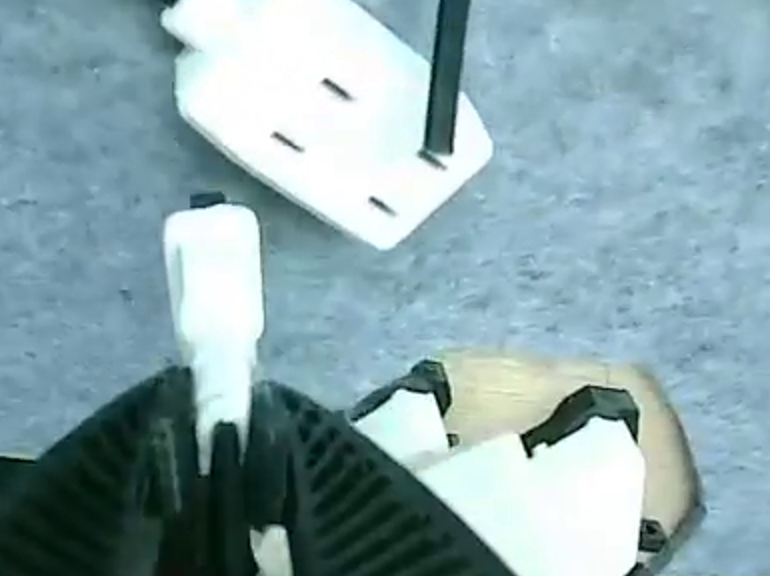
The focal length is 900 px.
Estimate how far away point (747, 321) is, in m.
0.211
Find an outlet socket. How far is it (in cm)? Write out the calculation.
Position in the image: (319, 125)
Opposite edges: (253, 175), (378, 21)
Apparent size = sqrt((378 - 253)^2 + (175 - 21)^2) = 198 px
Actual size ≈ 3.2 cm
Depth = focal length * actual size / apparent size = 900 * 3.2 / 198 = 14.5 cm
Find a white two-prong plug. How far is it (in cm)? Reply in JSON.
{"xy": [213, 273], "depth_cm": 13.8}
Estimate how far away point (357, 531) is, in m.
0.098
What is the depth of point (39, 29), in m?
0.149
